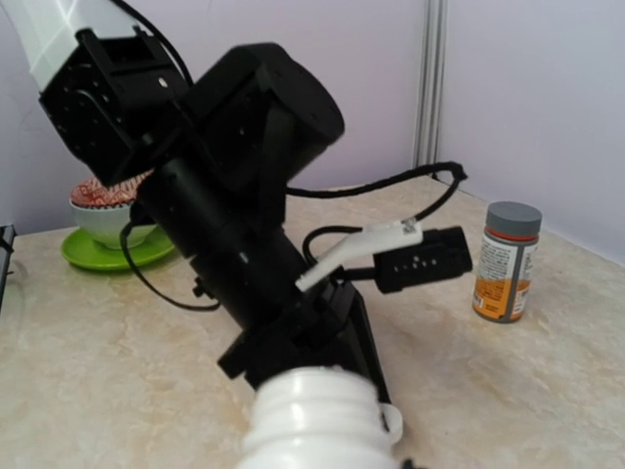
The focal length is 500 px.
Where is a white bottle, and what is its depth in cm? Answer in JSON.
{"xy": [315, 415], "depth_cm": 8.3}
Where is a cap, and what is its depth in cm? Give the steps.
Location: (513, 219)
Edge pixels: (488, 215), (541, 223)
Apparent size = sqrt((541 - 488)^2 + (223 - 215)^2) = 54 px
Physical size: about 4.9 cm
Distance from the camera = focal length * physical size / apparent size = 500 * 4.9 / 54 = 45.4 cm
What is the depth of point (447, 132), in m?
0.912
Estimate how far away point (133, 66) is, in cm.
27.3
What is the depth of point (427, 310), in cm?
48.6
